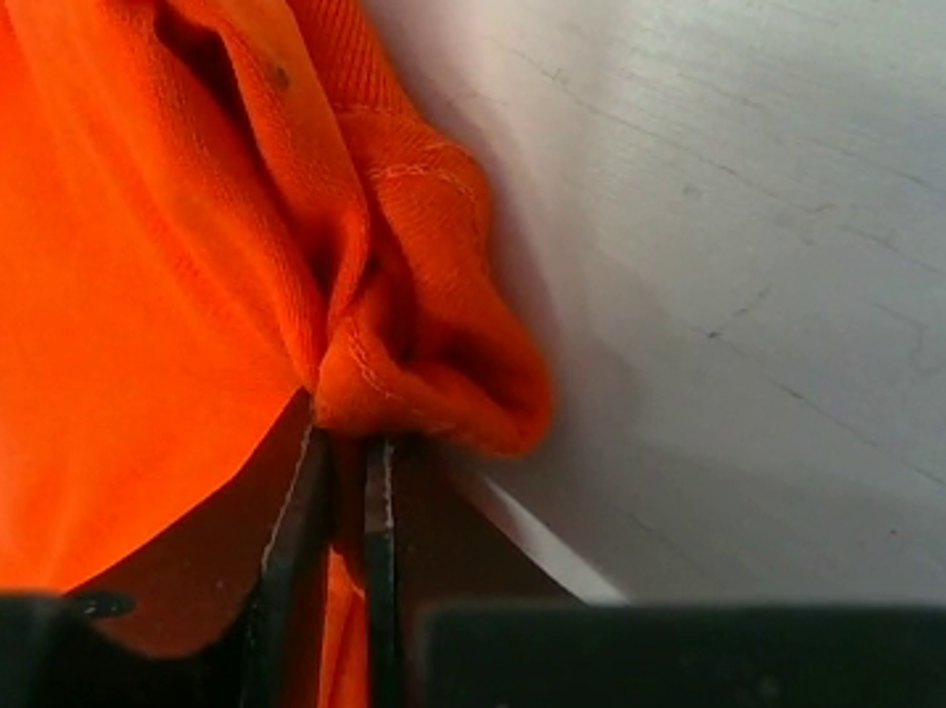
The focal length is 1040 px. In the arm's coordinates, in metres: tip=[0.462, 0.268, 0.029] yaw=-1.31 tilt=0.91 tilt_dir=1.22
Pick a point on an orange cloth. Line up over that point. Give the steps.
Orange cloth: pixel (133, 199)
Spot straight below the gripper: (399, 392)
Gap right in the picture ~ -0.030 m
Gap up in the picture ~ 0.029 m
Picture right, in the arm's axes = (cos(yaw), sin(yaw)) = (cos(-1.31), sin(-1.31)) = (0.258, -0.966)
Picture up, in the arm's axes = (-sin(yaw), cos(yaw)) = (0.966, 0.258)
Move = gap right * picture right + gap up * picture up = -0.030 * (0.258, -0.966) + 0.029 * (0.966, 0.258) = (0.020, 0.036) m
New position = tip + move = (0.462, 0.268) + (0.020, 0.036) = (0.482, 0.304) m
Distance to move = sqrt(0.020**2 + 0.036**2) = 0.041 m
Already lined up (within 0.02 m)? 0.041 >= 0.02, so no
